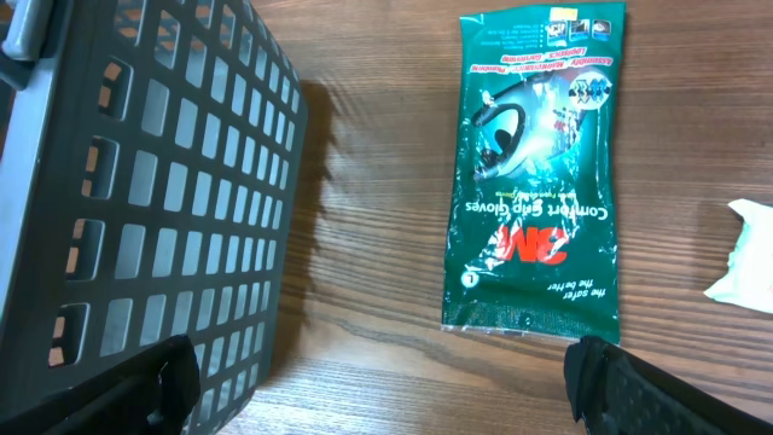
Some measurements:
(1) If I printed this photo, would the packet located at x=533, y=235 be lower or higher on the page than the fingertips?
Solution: higher
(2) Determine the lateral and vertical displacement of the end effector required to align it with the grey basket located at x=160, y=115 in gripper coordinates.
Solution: left: 115 millimetres and up: 32 millimetres
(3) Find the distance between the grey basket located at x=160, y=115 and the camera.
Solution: 198 millimetres
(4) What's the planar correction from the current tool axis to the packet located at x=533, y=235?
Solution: right: 123 millimetres and down: 86 millimetres
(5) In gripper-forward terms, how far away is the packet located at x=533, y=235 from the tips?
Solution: 221 millimetres
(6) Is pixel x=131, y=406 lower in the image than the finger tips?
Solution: yes
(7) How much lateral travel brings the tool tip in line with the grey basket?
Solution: left: 115 millimetres
